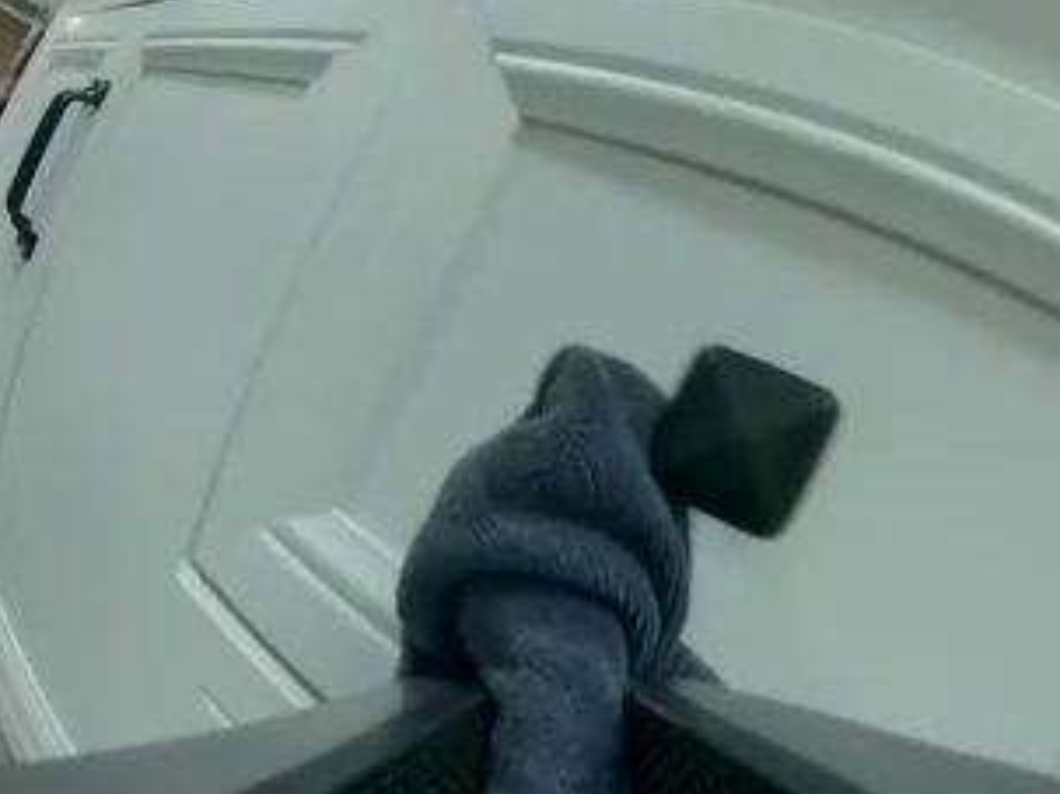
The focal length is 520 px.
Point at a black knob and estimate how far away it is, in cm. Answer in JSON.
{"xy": [750, 438], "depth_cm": 8.8}
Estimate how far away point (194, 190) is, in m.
0.174
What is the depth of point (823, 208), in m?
0.099
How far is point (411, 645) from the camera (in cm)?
10.6
